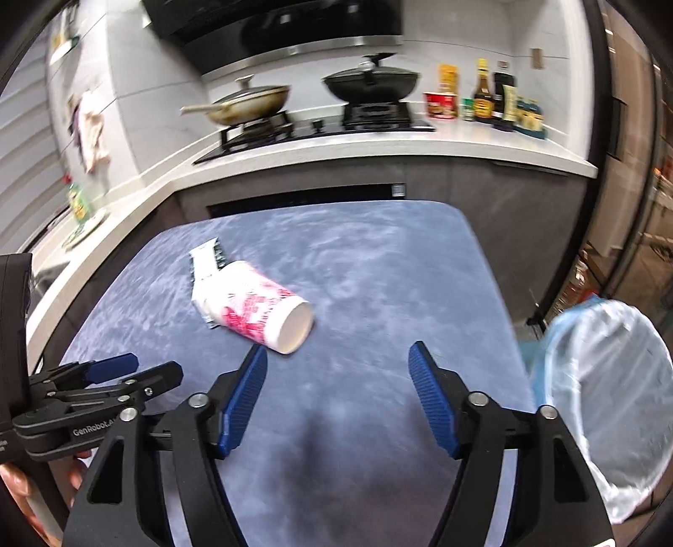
Operator: How much distance separates the camera from the cup located at (261, 312)?
A. 9 cm B. 21 cm C. 14 cm
Robot: B
Operator: Depth reading at the spot at pixel (290, 421)?
A. 9 cm B. 19 cm
Robot: B
Operator: Let me check the distance from the counter located at (379, 147) to the cup located at (261, 312).
A. 24 cm B. 52 cm
Robot: B
